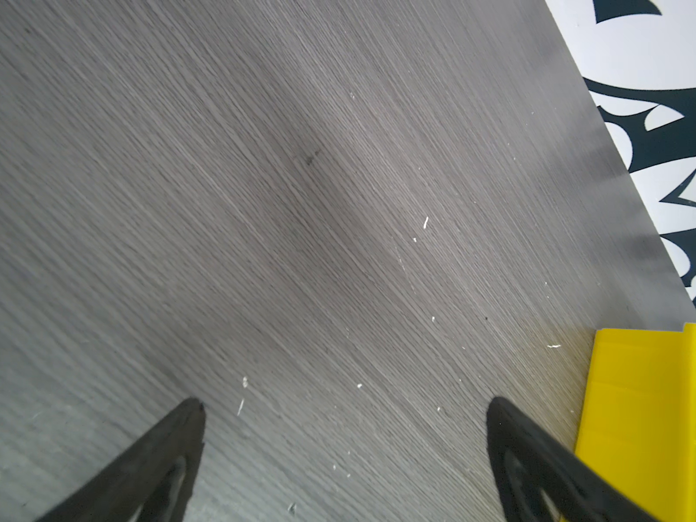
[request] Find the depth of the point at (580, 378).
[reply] 31.1 centimeters
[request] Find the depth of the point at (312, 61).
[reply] 19.2 centimeters
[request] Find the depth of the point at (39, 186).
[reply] 11.4 centimeters
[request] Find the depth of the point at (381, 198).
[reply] 20.7 centimeters
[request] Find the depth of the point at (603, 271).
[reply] 37.2 centimeters
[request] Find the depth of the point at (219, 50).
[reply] 16.0 centimeters
